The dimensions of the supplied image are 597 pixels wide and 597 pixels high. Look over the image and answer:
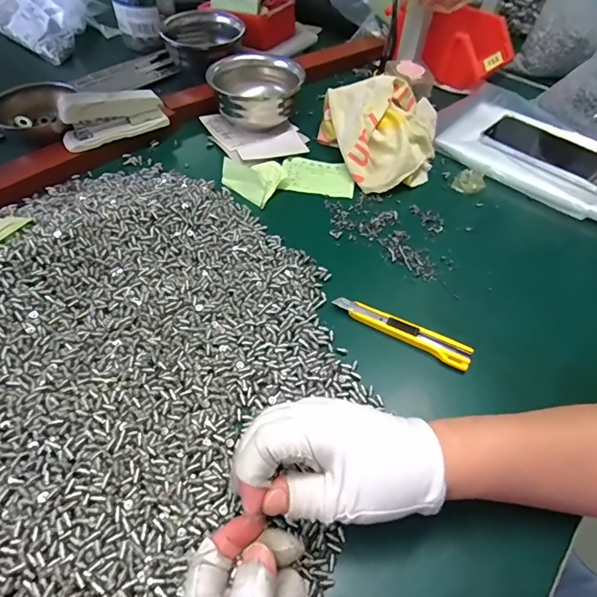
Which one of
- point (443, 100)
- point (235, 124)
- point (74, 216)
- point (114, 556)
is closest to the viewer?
point (114, 556)

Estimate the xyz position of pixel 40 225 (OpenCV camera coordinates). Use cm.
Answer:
(-25.3, -7.2, 42.4)

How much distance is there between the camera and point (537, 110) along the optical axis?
60.3 cm

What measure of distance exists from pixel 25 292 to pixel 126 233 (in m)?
0.10

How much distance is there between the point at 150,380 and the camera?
1.150 ft

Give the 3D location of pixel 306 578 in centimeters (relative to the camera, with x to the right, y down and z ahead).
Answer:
(0.5, 17.9, 27.6)

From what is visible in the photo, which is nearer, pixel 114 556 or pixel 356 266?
pixel 114 556

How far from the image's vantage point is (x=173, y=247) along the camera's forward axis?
0.45 m

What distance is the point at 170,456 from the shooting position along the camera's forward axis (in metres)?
0.32

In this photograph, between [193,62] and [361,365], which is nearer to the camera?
[361,365]

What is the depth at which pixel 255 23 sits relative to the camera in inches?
26.29

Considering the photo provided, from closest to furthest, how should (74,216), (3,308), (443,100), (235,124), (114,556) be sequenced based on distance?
(114,556), (3,308), (74,216), (235,124), (443,100)

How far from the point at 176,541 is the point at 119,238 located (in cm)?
27.9

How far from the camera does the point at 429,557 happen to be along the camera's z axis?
0.936 ft

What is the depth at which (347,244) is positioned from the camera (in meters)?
0.47

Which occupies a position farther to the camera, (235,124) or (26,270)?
(235,124)

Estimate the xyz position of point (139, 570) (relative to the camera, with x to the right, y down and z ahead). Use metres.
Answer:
(-0.098, 0.168, 0.267)

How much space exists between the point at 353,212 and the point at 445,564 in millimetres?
351

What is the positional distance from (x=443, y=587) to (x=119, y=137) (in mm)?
556

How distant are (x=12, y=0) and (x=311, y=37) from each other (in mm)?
516

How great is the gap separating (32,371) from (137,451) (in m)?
0.12

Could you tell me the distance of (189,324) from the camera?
0.39 meters

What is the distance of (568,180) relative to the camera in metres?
0.52
